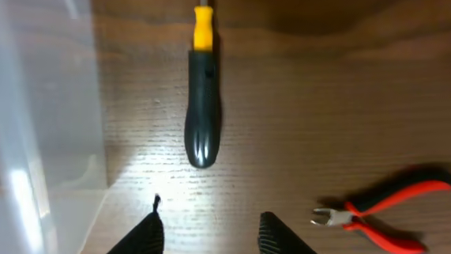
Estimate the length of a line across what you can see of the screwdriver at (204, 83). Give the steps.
Physical size: about 1.8 cm
Edges: (189, 83), (218, 83)
Size in pixels = 218 - 189 = 29 px
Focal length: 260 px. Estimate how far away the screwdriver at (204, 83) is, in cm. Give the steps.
Depth = focal length * physical size / size in pixels = 260 * 1.8 / 29 = 16.1 cm
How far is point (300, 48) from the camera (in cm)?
16.2
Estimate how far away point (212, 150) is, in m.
0.168
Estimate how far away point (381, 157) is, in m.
0.192
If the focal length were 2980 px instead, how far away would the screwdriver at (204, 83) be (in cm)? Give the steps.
Depth = focal length * physical size / size in pixels = 2980 * 1.8 / 29 = 185.0 cm
